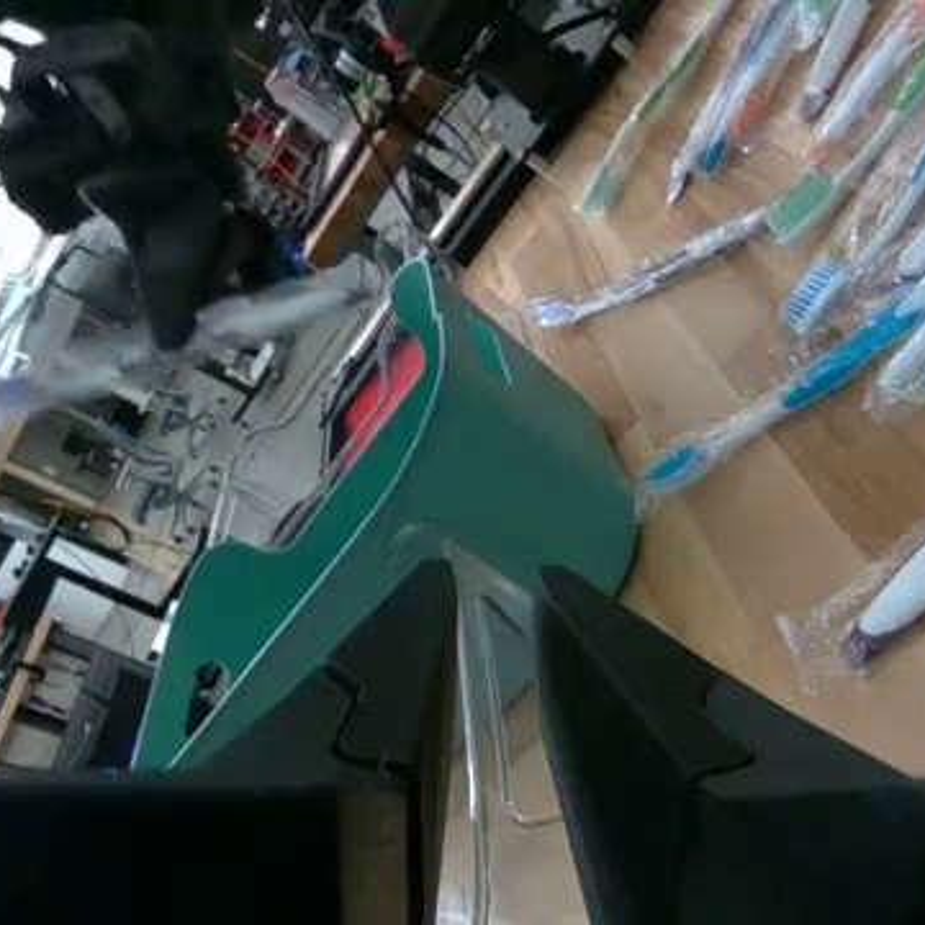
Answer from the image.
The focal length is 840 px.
<question>Where would you grab the green-bristled toothbrush @ (810, 204), its right or left side, to pull it in toward the middle of the image?</question>
<answer>Left.</answer>
<question>Reading the photo right to left like a line of Arabic text, do you come to the green-bristled toothbrush @ (810, 204) before or after the photo's centre?</question>
<answer>Before.</answer>
